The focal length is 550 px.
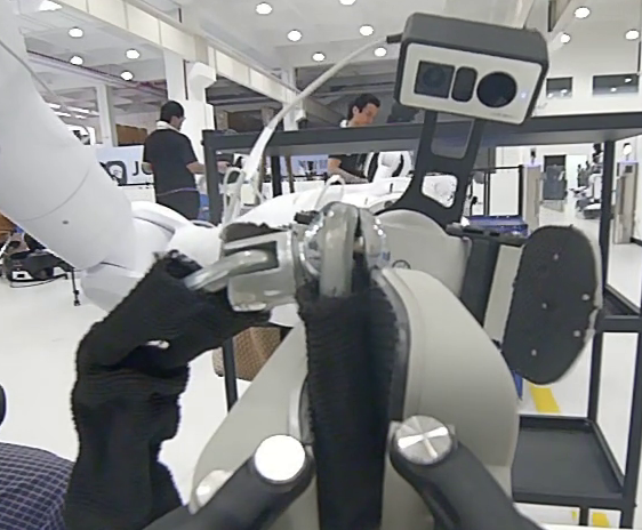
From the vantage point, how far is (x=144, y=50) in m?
6.808

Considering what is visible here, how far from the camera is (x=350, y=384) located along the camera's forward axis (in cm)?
10.5

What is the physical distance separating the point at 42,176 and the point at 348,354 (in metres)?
0.417

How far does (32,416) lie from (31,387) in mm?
262

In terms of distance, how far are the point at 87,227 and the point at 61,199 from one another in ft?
0.105

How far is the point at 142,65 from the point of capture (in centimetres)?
686.5

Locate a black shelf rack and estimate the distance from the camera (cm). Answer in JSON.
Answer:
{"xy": [625, 323], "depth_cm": 86.9}

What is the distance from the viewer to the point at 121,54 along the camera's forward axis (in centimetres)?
678.7

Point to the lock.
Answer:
(330,253)

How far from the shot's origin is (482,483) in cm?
8.0

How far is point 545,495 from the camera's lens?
931 millimetres

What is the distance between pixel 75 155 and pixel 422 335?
0.440 meters

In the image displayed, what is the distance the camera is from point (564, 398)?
207.1 centimetres

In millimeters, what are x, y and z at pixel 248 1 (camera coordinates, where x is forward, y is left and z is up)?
(7162, 955, 3270)

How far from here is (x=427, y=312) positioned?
10.6 cm

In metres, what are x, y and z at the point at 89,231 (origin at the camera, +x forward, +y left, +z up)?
(0.485, 0.200, 0.027)
